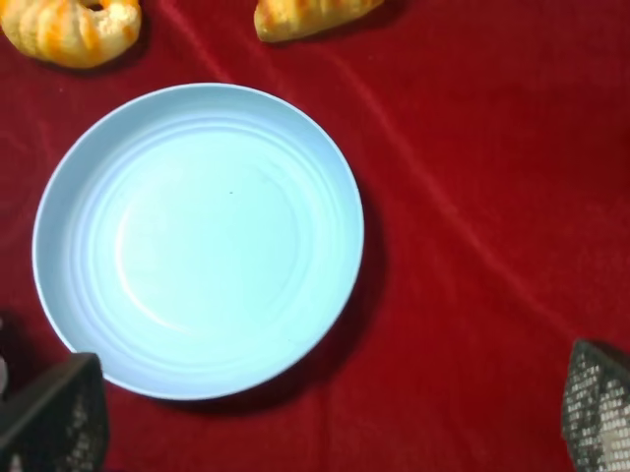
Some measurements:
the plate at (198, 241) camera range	43.3 cm
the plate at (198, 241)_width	22.4 cm
